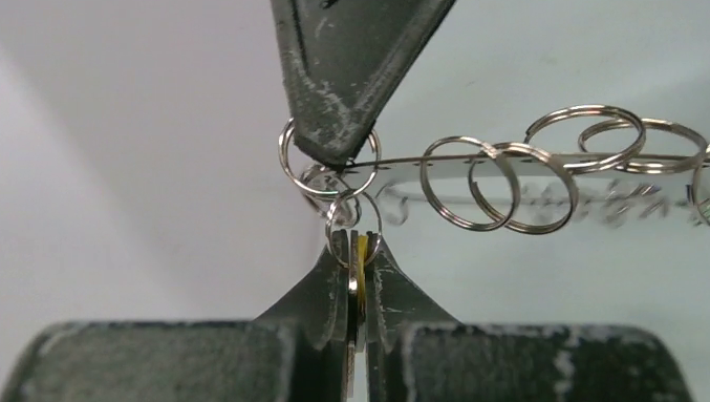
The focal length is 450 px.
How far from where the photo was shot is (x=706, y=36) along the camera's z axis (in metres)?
0.378

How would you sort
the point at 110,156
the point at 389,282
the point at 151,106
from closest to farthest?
the point at 389,282, the point at 110,156, the point at 151,106

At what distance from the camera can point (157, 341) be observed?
35 millimetres

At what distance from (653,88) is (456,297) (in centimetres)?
28.8

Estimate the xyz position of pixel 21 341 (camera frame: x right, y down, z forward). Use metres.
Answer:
(-0.380, 0.160, 0.524)

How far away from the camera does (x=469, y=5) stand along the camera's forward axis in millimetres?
642

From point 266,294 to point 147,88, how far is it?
1.162 feet

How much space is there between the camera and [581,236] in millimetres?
418

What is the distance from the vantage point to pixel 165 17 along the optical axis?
0.684 m

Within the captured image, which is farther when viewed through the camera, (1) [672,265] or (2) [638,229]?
(2) [638,229]

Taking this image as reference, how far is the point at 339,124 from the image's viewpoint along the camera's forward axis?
9.8cm

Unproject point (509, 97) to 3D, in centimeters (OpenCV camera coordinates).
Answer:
(18.6, -12.5, 53.4)

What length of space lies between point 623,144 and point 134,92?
61.6 cm

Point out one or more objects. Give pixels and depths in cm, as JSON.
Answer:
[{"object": "brass key", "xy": [359, 284], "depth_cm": 10.0}]

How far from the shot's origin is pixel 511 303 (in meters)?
0.457

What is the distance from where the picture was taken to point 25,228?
54.1 centimetres

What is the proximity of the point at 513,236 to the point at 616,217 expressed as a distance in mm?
105

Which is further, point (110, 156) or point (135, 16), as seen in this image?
point (135, 16)
